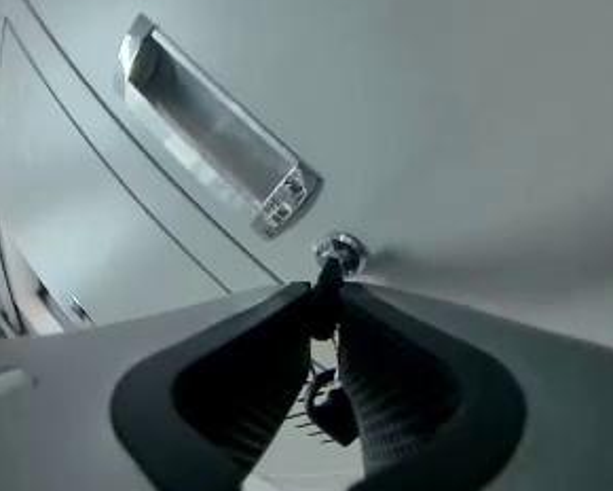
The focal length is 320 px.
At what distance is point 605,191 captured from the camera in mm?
79

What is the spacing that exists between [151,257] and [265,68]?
0.448ft

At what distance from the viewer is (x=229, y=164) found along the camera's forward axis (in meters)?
0.124

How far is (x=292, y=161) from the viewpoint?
11.3cm

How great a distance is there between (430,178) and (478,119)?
25 mm

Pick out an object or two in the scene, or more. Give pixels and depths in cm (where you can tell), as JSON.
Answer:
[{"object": "small key", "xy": [337, 259], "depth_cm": 12.2}, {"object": "small dark ring", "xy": [330, 409]}, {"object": "metal handle", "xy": [214, 123], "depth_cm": 11.6}]

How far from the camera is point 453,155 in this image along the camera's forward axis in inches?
3.58

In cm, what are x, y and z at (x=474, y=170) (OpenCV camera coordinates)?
(5.3, -2.1, 9.1)

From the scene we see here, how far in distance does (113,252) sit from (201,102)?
0.142 meters

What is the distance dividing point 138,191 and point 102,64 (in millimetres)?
67

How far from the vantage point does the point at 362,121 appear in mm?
95

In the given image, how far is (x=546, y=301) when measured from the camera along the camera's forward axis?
4.33 inches

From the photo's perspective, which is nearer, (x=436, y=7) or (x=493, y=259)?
(x=436, y=7)

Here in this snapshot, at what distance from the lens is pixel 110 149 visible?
0.151 metres

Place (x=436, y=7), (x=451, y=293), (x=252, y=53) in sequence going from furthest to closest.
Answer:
(x=451, y=293), (x=252, y=53), (x=436, y=7)

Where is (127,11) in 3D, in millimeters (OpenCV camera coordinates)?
(-80, -92, 101)

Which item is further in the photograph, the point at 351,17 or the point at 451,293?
the point at 451,293

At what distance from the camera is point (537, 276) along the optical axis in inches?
4.14
